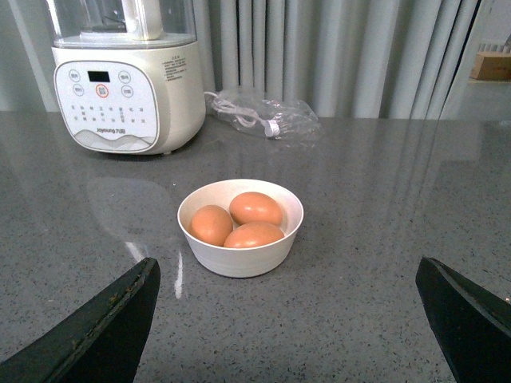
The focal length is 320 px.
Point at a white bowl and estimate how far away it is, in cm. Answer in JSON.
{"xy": [254, 261], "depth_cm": 26.8}
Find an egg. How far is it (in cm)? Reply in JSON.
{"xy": [252, 234], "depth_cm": 27.6}
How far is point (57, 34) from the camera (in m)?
0.45
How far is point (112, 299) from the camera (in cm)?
7.7
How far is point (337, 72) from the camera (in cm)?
67.3
